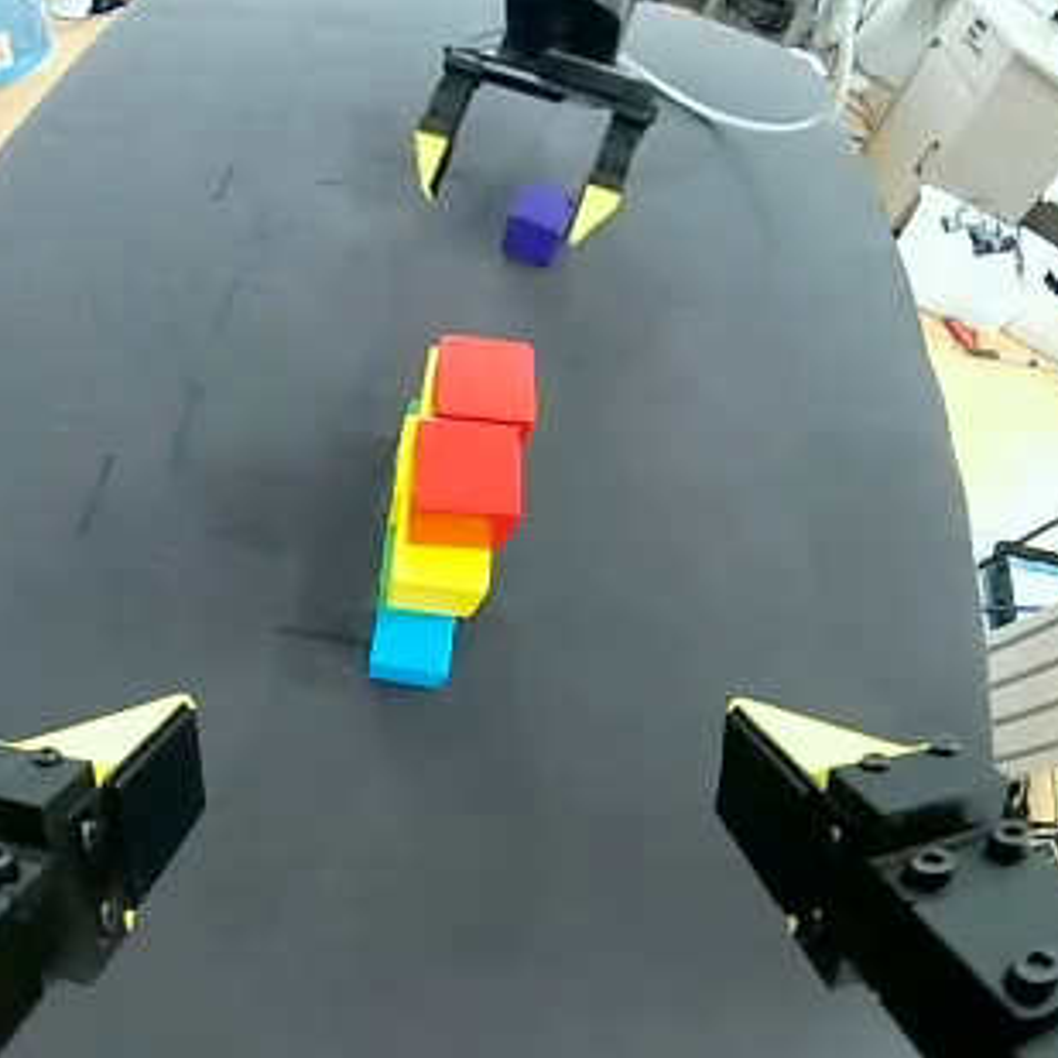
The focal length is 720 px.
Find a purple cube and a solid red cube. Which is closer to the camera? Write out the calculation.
Purple cube: at (542, 210), depth ≈ 40.0 cm
Solid red cube: at (481, 381), depth ≈ 22.9 cm
Depths: 22.9 < 40.0
Closer: solid red cube
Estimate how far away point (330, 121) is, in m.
0.455
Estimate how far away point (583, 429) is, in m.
0.366
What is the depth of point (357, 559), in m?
0.315
